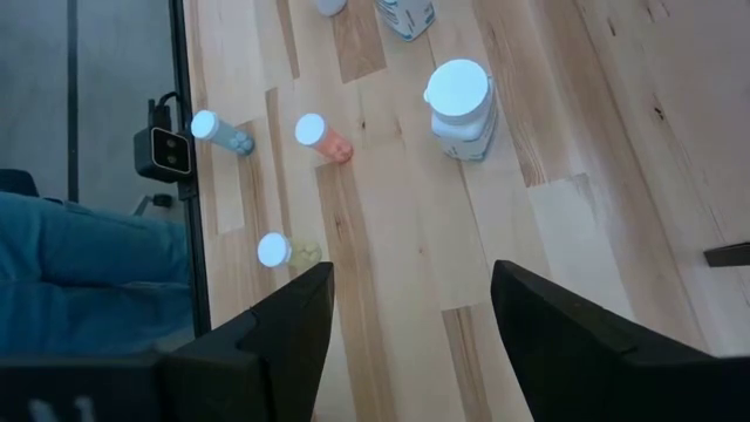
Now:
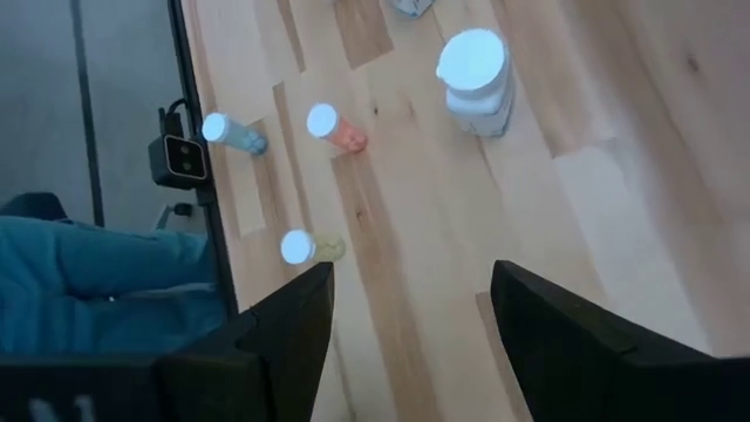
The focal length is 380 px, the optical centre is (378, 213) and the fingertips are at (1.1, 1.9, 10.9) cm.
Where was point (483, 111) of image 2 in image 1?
[465, 137]
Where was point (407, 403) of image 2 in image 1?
[368, 416]
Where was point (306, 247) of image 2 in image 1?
[282, 251]
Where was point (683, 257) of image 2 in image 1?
[636, 289]
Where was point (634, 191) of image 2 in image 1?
[600, 226]
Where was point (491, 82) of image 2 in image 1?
[474, 111]
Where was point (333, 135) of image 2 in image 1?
[320, 144]
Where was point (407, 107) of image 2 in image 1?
[394, 124]
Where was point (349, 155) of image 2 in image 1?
[334, 165]
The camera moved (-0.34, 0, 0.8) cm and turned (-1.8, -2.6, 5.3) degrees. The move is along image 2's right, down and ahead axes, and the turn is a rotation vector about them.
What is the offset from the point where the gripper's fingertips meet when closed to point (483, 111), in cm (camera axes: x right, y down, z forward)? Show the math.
Match in image 1: (465, 137)
Lens distortion: small
Without the rotation = (465, 137) rotated by (1.8, 2.6, -5.3) degrees = (476, 115)
Shift in x = 476 - 483 = -7 px, too small to triangulate
Depth by eye ≈ 24.9 cm
Right of the camera = (x - centre x) × depth / focal length = (483 - 378) × 24.9 / 380 = 6.9 cm
Down from the camera = (y - centre y) × depth / focal length = (111 - 213) × 24.9 / 380 = -6.7 cm
From the fingertips = (right, down, depth) - fingertips = (6.9, -6.7, 24.9) - (1.1, 1.9, 10.9) = (5.8, -8.6, 14.0) cm
Would closing now pinch that exact spot? no
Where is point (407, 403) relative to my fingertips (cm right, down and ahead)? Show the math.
Match in image 1: (368, 416)
Lens distortion: small
Without the rotation = (368, 416) rotated by (1.8, 2.6, -5.3) degrees = (403, 400)
Shift in x = 403 - 407 = -4 px, too small to triangulate
Depth by eye ≈ 30.8 cm
Right of the camera = (x - centre x) × depth / focal length = (407 - 378) × 30.8 / 380 = 2.4 cm
Down from the camera = (y - centre y) × depth / focal length = (403 - 213) × 30.8 / 380 = 15.4 cm
From the fingertips = (right, down, depth) - fingertips = (2.4, 15.4, 30.8) - (1.1, 1.9, 10.9) = (1.3, 13.5, 19.9) cm
Would closing now pinch that exact spot? no
